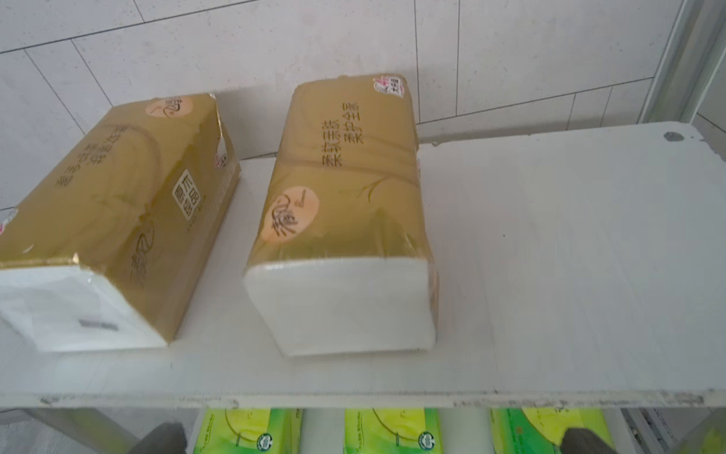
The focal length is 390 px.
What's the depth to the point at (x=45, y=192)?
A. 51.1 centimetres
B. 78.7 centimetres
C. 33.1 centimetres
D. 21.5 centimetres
D.
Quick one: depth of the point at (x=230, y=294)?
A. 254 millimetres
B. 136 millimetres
A.
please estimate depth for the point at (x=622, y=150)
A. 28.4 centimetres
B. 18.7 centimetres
A.
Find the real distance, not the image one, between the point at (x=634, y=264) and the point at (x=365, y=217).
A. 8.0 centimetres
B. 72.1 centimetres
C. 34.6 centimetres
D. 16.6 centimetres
D.
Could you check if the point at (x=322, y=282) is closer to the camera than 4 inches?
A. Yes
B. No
B.
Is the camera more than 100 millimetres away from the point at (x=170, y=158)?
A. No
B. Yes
B.
